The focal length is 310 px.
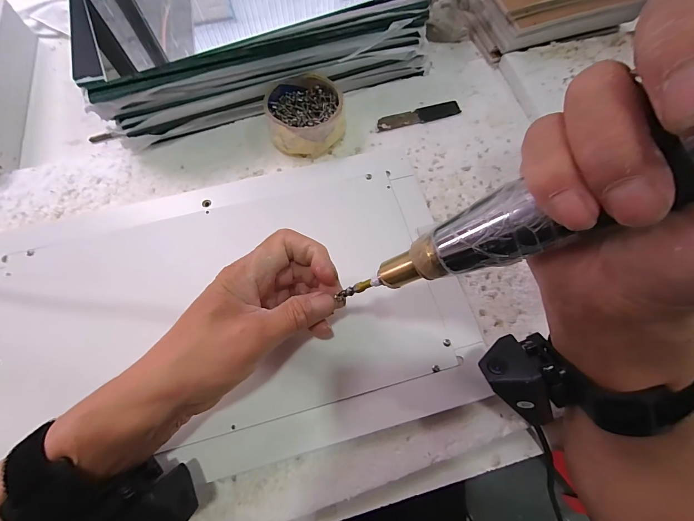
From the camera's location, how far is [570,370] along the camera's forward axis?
18.3cm

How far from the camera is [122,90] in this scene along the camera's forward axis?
1.004ft

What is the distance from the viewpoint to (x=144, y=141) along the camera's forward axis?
350mm

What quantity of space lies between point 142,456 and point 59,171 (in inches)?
12.95

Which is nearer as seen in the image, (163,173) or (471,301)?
(471,301)

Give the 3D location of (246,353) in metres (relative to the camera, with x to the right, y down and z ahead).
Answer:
(-0.059, 0.054, 0.184)

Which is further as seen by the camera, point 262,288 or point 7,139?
point 7,139

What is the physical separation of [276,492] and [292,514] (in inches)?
0.74

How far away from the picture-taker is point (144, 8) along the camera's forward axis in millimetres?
987

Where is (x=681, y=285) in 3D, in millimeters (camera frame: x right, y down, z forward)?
(114, 9, 107)

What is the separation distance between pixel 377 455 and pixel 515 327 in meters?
0.16

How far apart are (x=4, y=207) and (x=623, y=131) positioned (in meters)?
0.49

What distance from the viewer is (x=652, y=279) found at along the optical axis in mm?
113

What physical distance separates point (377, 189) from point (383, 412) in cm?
20.7

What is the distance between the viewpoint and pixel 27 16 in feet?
1.44

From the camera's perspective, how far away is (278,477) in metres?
0.24

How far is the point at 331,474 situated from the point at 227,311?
153 mm

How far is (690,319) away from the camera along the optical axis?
0.415 ft

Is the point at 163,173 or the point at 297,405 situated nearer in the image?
the point at 297,405

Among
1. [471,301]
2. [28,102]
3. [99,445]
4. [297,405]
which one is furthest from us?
[28,102]

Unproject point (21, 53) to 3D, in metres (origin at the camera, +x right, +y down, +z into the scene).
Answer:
(-0.428, -0.272, 0.413)

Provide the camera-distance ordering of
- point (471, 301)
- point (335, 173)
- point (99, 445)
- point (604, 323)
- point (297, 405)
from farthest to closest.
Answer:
point (335, 173) > point (471, 301) > point (297, 405) > point (99, 445) > point (604, 323)

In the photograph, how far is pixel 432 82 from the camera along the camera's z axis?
0.40 metres
